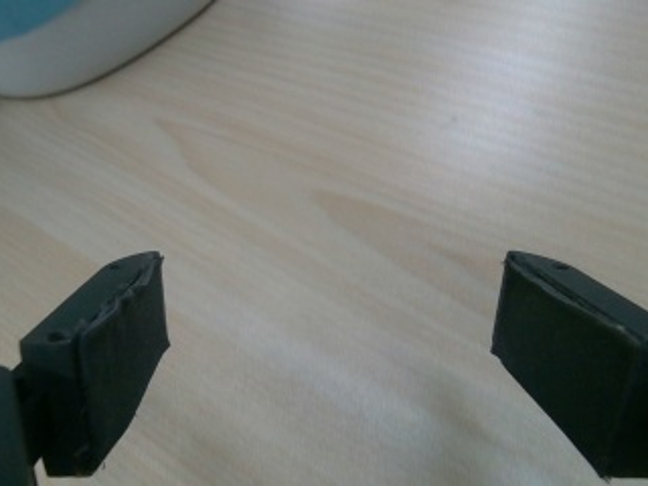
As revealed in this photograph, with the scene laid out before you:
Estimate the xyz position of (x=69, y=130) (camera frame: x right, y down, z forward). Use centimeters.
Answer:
(-11.6, -5.2, 19.2)

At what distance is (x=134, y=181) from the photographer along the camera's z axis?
0.569 feet

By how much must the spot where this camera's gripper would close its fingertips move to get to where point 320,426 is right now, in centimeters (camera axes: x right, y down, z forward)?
(-0.1, 4.4, 0.9)

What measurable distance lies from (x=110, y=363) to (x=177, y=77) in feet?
0.596

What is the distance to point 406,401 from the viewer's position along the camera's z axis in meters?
0.126

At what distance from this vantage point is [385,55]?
220mm

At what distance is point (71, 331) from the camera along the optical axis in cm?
6.1

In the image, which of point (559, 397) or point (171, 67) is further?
point (171, 67)

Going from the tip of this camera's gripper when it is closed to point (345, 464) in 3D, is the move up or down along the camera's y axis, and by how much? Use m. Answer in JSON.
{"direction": "down", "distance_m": 0.052}

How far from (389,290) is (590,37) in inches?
7.03

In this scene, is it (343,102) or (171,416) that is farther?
(343,102)

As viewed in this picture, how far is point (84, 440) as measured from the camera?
62mm

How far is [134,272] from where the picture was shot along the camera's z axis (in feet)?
0.264

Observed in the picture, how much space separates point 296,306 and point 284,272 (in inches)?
0.54

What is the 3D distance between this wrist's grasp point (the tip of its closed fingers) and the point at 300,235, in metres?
0.047

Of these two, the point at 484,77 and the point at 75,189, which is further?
the point at 484,77

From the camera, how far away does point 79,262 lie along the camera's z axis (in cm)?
15.2

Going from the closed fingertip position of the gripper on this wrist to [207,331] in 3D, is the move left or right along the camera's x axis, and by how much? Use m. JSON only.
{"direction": "left", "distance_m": 0.037}

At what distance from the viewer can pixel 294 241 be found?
0.157 meters

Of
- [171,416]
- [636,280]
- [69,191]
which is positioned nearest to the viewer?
[171,416]

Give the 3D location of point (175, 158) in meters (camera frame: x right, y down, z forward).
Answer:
(-0.063, -0.035, 0.181)

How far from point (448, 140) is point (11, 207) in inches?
7.07

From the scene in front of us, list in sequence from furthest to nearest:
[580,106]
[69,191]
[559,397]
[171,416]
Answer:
[580,106]
[69,191]
[171,416]
[559,397]

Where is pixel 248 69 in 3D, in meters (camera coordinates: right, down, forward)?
(-0.038, -0.086, 0.216)

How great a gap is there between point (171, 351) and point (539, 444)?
0.107 meters

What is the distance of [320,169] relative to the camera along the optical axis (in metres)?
0.177

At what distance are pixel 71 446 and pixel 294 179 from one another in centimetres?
12.7
